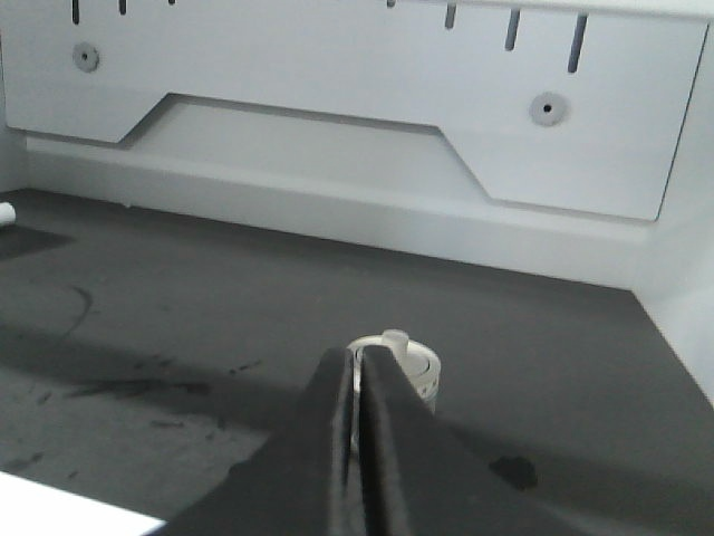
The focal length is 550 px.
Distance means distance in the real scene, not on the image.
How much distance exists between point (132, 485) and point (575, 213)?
77.6 centimetres

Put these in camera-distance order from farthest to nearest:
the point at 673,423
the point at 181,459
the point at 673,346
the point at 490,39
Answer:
1. the point at 490,39
2. the point at 673,346
3. the point at 673,423
4. the point at 181,459

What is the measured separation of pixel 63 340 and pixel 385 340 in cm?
35.8

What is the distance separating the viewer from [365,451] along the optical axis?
10.6 cm

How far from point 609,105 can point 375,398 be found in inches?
34.85

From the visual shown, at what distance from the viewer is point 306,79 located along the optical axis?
0.957 metres

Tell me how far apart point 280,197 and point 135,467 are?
685 millimetres

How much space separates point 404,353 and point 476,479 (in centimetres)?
39.1

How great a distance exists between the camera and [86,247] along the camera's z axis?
863 millimetres

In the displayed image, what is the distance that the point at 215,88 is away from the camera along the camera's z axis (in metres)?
1.000

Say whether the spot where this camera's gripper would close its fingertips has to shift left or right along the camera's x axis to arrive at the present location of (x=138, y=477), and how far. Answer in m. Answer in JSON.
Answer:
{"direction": "left", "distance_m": 0.164}

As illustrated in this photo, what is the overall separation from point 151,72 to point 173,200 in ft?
0.804

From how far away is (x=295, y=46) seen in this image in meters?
0.946

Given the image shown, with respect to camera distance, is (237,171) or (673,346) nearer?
(673,346)

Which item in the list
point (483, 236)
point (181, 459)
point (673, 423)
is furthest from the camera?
point (483, 236)

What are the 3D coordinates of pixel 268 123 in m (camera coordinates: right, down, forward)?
(-0.169, -0.232, 1.012)

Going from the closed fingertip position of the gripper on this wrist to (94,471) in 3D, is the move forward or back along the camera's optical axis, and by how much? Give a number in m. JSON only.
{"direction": "forward", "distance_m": 0.290}

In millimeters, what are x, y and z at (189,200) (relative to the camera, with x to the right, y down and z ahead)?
(-342, -98, 1100)

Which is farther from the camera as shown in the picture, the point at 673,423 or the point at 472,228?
the point at 472,228

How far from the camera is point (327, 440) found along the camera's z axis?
8.0 cm

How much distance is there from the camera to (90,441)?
1.445 feet

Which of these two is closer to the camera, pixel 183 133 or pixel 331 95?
pixel 331 95

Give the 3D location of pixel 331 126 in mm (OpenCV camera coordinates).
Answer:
(-51, -219, 984)

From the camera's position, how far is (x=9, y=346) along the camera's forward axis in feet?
1.842

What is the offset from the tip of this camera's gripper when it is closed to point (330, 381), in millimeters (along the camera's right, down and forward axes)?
(-5, -7, -22)

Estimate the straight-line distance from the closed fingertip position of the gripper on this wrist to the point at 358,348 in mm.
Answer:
327

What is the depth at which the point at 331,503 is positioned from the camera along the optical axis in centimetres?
6.4
